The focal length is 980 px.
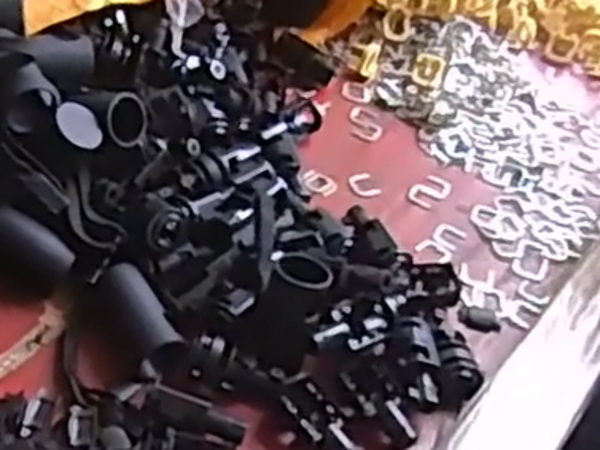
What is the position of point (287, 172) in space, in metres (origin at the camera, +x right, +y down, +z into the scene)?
(-0.010, -0.035, 0.655)

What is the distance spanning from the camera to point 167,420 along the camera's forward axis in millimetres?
500

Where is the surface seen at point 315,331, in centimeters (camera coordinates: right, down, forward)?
(0.6, 5.6, 53.7)

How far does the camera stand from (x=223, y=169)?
620mm

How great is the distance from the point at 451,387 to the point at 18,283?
25.1 cm

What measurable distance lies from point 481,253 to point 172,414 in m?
0.255

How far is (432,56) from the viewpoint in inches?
31.21

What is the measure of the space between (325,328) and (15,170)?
189 mm

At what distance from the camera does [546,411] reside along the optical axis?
56.3 centimetres

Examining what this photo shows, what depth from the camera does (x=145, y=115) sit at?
59.6 centimetres

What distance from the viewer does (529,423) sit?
556mm

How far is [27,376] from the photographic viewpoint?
518 millimetres

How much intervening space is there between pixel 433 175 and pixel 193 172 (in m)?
0.186

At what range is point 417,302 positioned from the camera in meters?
0.608

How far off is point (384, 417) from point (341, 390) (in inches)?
1.05

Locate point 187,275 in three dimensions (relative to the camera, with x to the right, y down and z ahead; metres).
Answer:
(-0.066, 0.030, 0.571)

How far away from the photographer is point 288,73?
750 millimetres

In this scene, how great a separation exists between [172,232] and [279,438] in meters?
0.130
